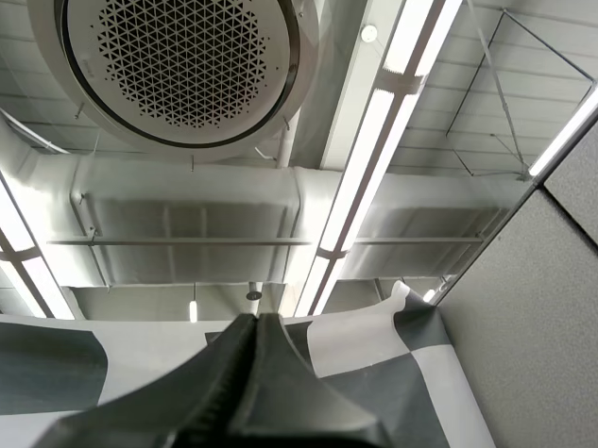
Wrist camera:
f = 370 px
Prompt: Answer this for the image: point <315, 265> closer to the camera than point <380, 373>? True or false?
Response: False.

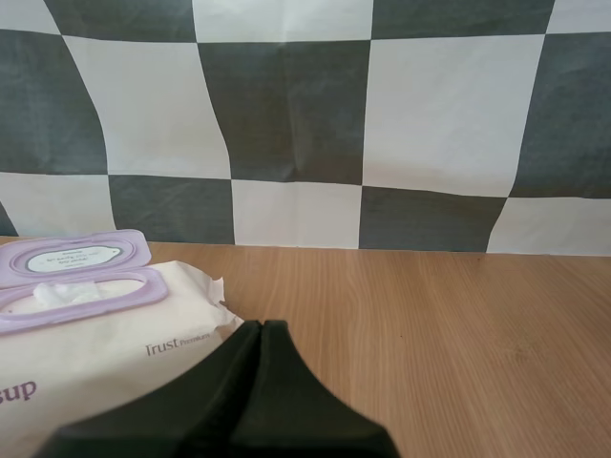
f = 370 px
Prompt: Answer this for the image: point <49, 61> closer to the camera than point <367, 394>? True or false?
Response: False.

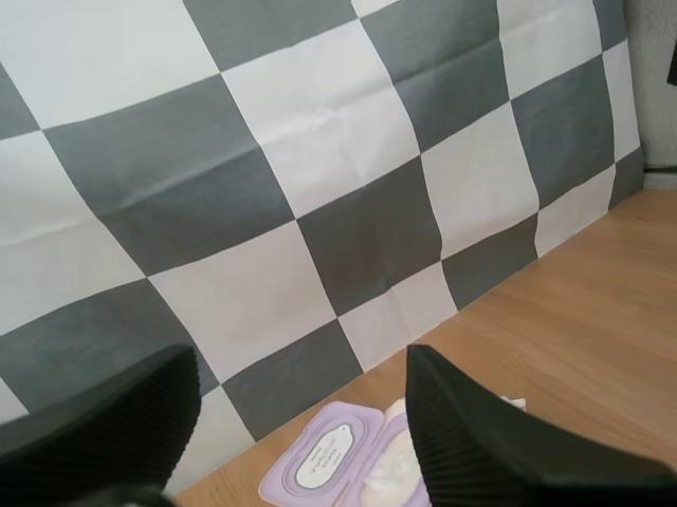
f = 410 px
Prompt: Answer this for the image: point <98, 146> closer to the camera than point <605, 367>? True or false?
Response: True.

